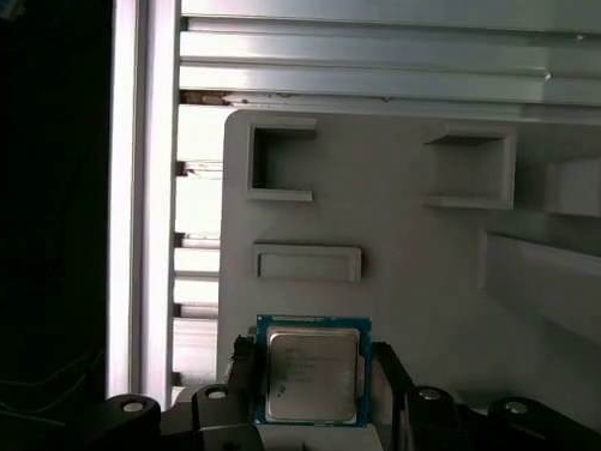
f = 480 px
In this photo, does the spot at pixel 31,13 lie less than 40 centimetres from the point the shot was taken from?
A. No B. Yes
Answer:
A.
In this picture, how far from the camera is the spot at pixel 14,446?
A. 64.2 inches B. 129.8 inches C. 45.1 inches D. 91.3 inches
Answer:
C.
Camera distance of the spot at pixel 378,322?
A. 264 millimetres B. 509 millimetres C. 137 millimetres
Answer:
A.
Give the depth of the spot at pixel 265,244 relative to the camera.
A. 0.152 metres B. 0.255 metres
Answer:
B.
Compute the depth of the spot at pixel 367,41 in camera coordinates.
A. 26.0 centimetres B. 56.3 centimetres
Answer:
A.
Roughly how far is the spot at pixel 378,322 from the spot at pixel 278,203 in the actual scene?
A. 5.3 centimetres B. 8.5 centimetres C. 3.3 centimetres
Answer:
B.
